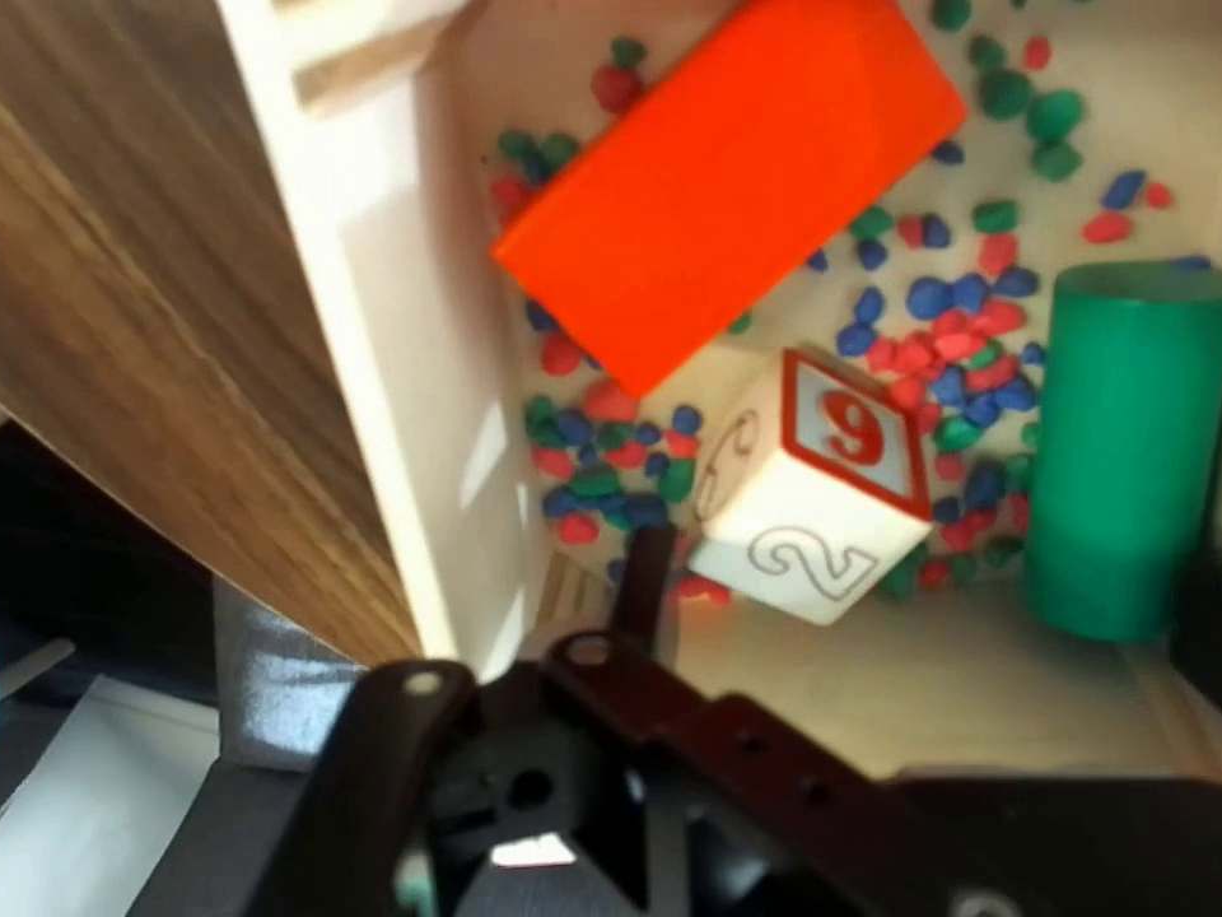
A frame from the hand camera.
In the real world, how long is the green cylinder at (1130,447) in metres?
0.066 metres
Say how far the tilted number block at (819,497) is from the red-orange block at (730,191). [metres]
0.049 metres
